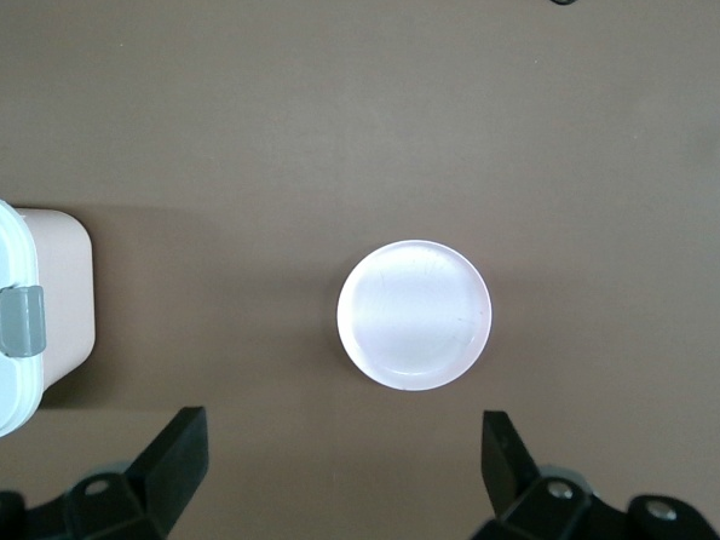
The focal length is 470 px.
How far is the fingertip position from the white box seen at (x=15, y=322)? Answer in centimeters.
40.3 centimeters

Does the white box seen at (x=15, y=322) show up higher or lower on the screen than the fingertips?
Higher

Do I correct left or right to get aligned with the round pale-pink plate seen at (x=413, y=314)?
Right

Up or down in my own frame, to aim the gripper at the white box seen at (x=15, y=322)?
Down

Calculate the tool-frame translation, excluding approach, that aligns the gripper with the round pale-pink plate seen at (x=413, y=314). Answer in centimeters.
5.5 centimeters to the right and 6.5 centimeters down

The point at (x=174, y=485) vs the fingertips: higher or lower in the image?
Lower

